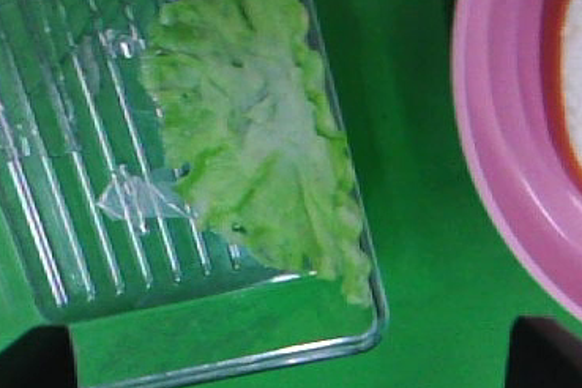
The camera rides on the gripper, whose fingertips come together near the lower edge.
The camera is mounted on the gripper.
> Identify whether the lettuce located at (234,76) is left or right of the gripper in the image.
left
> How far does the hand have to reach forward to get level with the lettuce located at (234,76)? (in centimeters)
14.9
